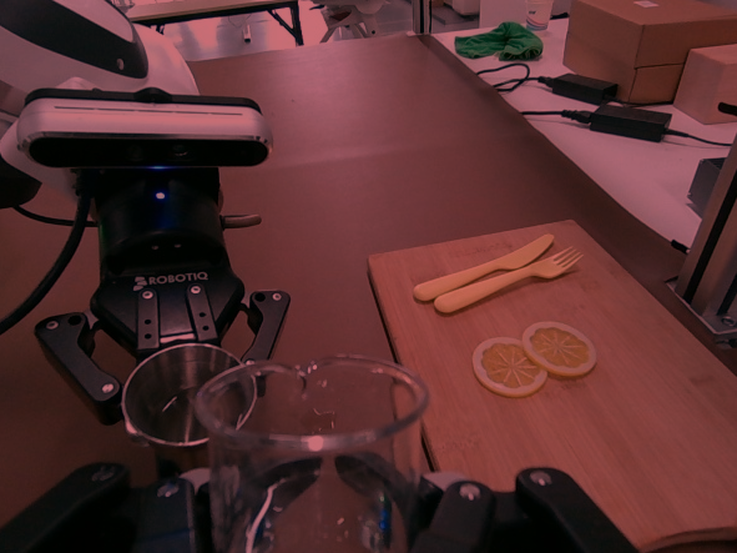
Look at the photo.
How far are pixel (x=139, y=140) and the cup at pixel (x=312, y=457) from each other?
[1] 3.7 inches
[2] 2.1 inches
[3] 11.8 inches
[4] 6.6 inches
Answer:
[4] 6.6 inches
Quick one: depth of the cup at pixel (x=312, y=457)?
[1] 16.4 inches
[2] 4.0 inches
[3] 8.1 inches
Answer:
[2] 4.0 inches
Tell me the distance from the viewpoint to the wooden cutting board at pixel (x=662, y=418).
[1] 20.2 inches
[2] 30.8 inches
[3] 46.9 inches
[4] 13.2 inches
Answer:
[4] 13.2 inches
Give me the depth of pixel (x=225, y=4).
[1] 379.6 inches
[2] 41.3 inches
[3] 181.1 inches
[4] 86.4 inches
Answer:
[4] 86.4 inches
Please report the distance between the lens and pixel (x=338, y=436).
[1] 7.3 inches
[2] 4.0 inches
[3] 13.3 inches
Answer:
[2] 4.0 inches
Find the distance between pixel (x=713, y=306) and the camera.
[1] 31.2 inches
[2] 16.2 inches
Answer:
[2] 16.2 inches
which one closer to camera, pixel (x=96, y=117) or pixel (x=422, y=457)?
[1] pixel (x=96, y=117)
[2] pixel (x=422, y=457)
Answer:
[1] pixel (x=96, y=117)
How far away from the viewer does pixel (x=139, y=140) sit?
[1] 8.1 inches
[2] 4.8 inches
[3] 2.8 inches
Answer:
[1] 8.1 inches
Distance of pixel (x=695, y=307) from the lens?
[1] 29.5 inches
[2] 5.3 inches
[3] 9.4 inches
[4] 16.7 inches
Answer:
[4] 16.7 inches
